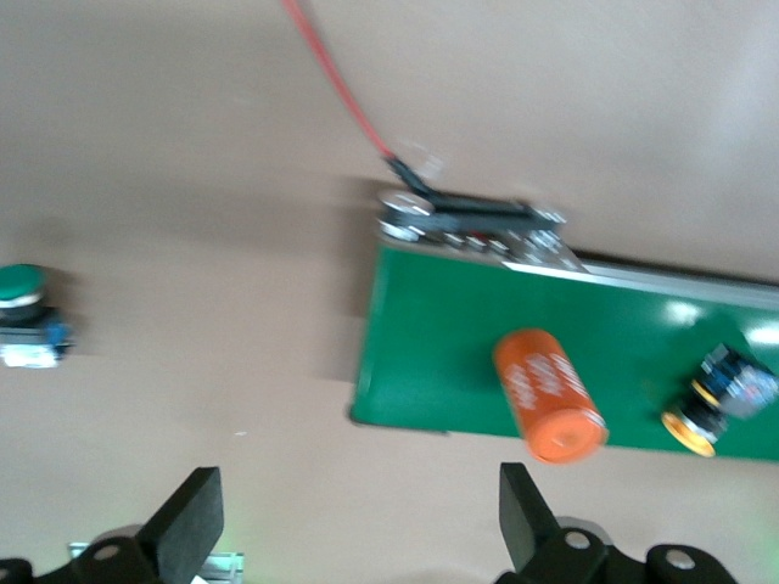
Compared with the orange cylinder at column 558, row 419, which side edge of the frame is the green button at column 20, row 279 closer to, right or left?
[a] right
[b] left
[b] left
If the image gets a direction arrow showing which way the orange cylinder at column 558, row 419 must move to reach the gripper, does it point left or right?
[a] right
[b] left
[b] left
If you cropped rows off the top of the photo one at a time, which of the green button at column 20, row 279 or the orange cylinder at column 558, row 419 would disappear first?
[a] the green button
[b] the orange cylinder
[a] the green button
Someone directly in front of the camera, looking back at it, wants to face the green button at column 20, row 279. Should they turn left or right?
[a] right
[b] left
[a] right
